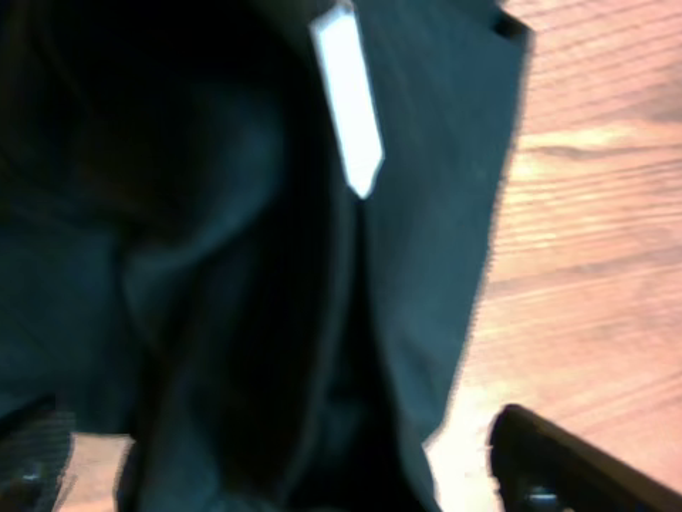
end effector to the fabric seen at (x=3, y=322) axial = 8.7 centimeters
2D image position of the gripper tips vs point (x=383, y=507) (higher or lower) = higher
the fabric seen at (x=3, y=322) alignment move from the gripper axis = 11.5 centimeters left; 3.5 centimeters down
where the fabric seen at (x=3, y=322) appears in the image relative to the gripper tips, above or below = above
